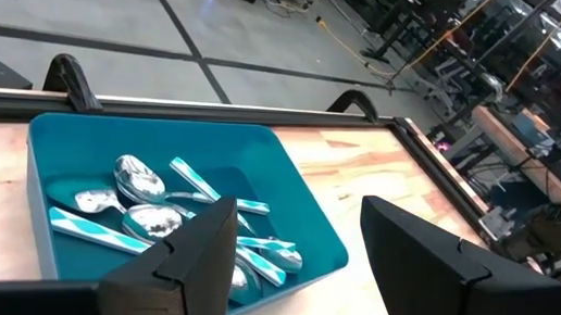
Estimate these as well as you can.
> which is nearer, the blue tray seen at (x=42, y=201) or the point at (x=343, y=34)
blue tray seen at (x=42, y=201)
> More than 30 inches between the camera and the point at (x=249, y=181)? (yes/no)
no
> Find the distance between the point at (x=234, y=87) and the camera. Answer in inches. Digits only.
90.8
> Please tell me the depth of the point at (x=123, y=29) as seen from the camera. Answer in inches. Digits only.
79.3
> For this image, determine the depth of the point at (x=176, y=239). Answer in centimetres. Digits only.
7.4
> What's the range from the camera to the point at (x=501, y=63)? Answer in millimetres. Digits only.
4221
